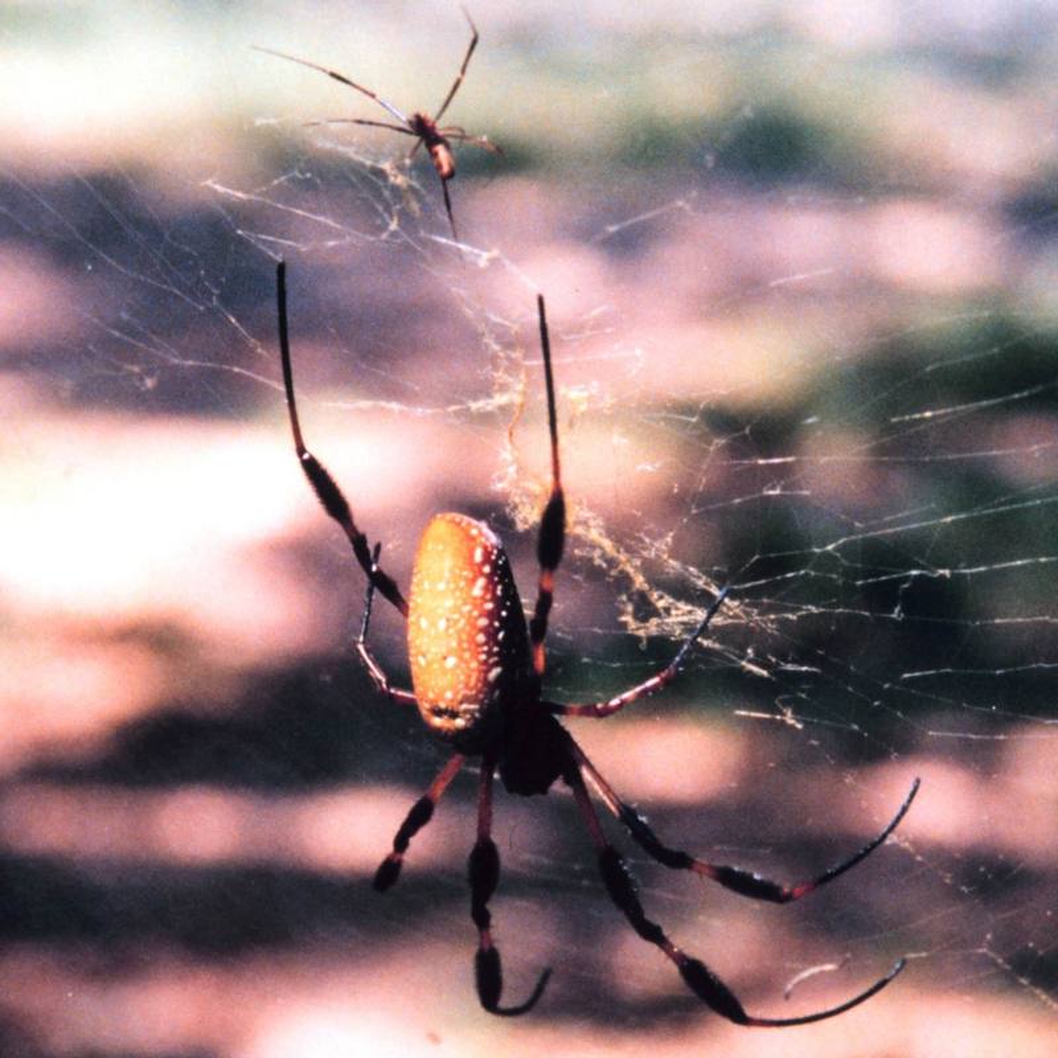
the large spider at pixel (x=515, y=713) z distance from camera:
16.5 cm
